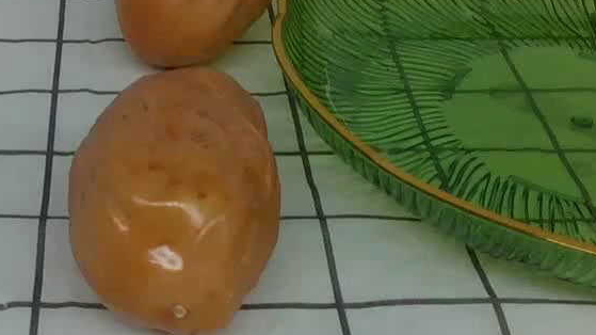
Query: Which is more close to camera, the spot at (16, 177) or the spot at (200, 194)?
[a] the spot at (200, 194)
[b] the spot at (16, 177)
Result: [a] the spot at (200, 194)
Query: How far away does the spot at (200, 150) sit from the point where this was shot?
[a] 275 mm
[b] 167 mm
Result: [a] 275 mm
Query: What's the length of the vector from the spot at (62, 299) to the spot at (16, 177)?
[a] 63 mm
[b] 30 mm
Result: [a] 63 mm
Query: Distance, the spot at (407, 86) to the spot at (130, 313)?
[a] 359 mm
[b] 91 mm
[c] 181 mm
Result: [c] 181 mm
Query: What is the distance between the camera and the spot at (37, 316)?
[a] 286 mm
[b] 188 mm
[c] 434 mm
Result: [a] 286 mm
Query: Quick check: how far is the spot at (200, 150) from the spot at (200, 194)? [mm]
Result: 15 mm
Query: Tell me how far into the scene the spot at (130, 313) sits, measured from the camera.
[a] 270 mm
[b] 181 mm
[c] 599 mm
[d] 402 mm
Result: [a] 270 mm
Query: the camera and the spot at (62, 299) more than 390 mm apart?
[a] No
[b] Yes
Result: [a] No
